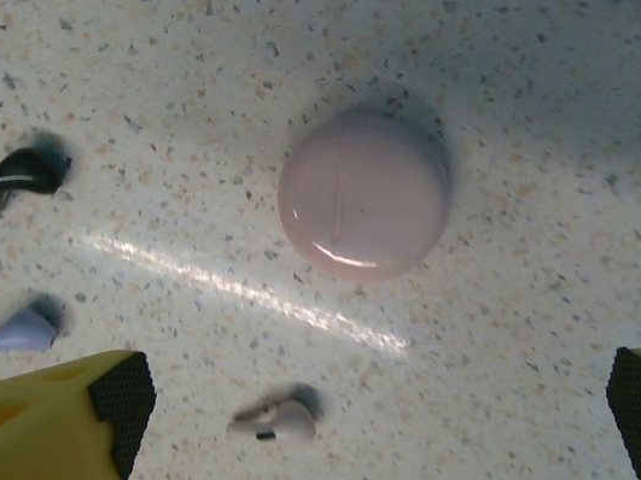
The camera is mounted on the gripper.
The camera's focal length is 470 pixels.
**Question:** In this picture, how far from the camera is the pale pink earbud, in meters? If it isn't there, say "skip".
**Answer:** 0.161

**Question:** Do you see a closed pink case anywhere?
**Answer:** yep

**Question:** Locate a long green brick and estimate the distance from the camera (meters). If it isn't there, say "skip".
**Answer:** skip

